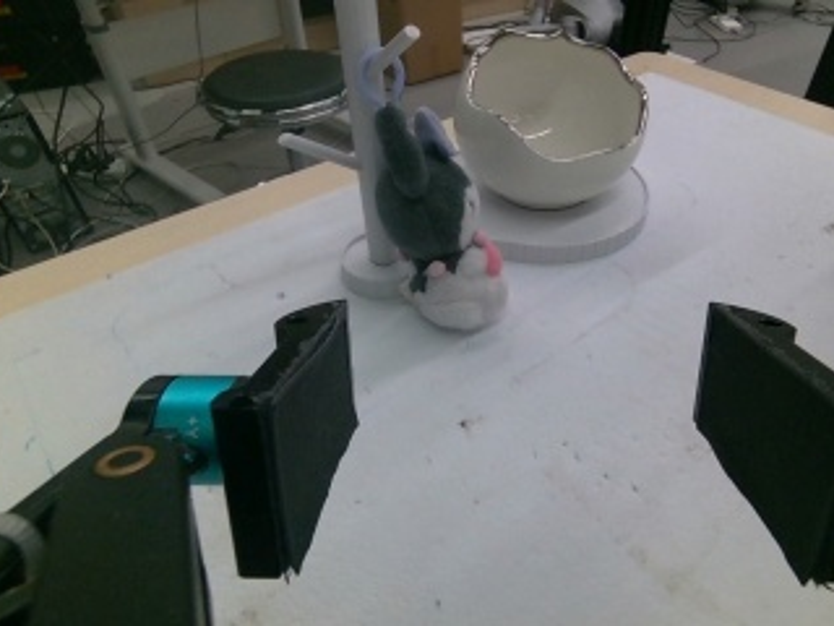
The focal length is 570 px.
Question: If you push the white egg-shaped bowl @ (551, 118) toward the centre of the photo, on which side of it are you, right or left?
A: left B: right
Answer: B

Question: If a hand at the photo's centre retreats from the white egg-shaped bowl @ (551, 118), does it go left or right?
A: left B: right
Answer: A

